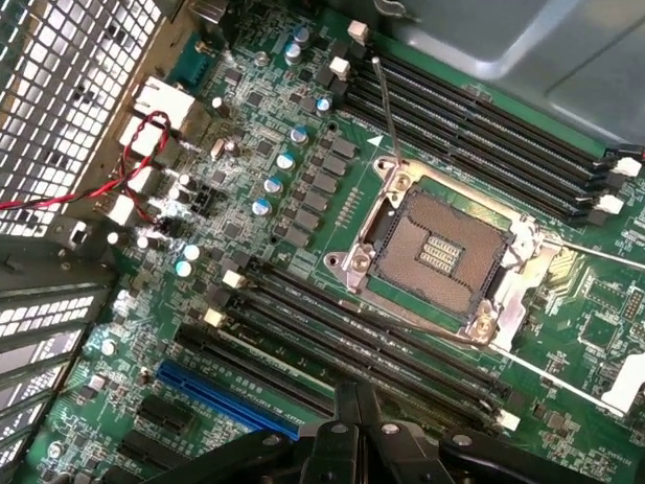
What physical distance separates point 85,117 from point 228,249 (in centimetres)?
8.7

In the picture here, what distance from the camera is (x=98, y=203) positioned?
0.20 m

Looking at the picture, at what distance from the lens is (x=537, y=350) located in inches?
8.29

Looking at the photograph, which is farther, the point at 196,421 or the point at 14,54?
the point at 196,421

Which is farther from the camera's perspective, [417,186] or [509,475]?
[417,186]

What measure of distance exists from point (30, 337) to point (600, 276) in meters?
0.27

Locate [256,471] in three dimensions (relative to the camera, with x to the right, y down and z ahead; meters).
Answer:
(-0.014, 0.050, 0.089)

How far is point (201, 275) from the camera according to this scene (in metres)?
0.21

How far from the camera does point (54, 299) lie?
17.1cm

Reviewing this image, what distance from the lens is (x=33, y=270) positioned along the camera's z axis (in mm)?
168

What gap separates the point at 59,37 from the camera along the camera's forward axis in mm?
137

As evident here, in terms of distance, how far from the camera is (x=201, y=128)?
0.689ft

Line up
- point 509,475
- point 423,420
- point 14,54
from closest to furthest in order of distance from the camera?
point 509,475 < point 14,54 < point 423,420

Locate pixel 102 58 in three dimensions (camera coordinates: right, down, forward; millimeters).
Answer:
(-86, -72, 160)

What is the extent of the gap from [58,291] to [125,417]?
0.268 ft

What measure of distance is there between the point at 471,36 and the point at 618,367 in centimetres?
18.3

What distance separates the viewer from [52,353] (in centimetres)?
19.3

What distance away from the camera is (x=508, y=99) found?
215 mm

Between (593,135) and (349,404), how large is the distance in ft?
0.62

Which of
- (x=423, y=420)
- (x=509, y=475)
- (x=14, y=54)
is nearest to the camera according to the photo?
(x=509, y=475)

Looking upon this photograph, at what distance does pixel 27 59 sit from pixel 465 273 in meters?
0.20

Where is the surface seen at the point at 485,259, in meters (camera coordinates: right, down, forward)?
(0.084, 0.009, 0.210)

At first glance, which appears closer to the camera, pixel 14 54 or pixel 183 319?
pixel 14 54
